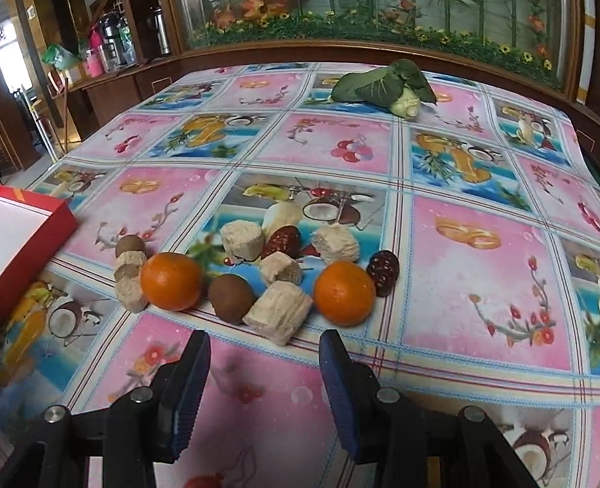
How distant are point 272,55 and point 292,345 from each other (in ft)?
4.114

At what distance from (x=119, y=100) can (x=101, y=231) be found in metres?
1.472

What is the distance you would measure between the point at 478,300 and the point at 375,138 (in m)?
0.203

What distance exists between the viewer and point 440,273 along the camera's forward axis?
17.2cm

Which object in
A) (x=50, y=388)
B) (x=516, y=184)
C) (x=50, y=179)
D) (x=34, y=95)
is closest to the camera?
(x=50, y=388)

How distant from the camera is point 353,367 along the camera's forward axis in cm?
9.1

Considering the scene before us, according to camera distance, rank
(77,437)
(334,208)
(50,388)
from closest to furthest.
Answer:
(77,437) < (50,388) < (334,208)

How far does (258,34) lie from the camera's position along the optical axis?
106.5 cm

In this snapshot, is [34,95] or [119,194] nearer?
[119,194]

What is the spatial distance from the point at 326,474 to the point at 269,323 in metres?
0.073

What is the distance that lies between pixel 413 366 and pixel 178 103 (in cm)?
49.4

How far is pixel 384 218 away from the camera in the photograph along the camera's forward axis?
20.7 centimetres

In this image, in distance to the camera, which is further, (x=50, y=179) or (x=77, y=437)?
(x=50, y=179)

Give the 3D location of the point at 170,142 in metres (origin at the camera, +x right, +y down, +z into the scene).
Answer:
(-0.152, -0.124, 0.325)

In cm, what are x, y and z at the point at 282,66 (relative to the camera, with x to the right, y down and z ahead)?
(-2.2, -31.9, 47.4)

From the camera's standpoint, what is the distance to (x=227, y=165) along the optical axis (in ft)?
0.877

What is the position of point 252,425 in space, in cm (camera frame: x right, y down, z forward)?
(-1.9, 8.0, 11.5)

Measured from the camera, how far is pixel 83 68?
1266 millimetres

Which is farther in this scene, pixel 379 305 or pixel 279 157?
pixel 279 157

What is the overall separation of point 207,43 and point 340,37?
2.005ft

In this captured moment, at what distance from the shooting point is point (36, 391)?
0.370 ft

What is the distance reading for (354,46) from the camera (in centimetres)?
96.2

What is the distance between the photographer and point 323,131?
1.028ft
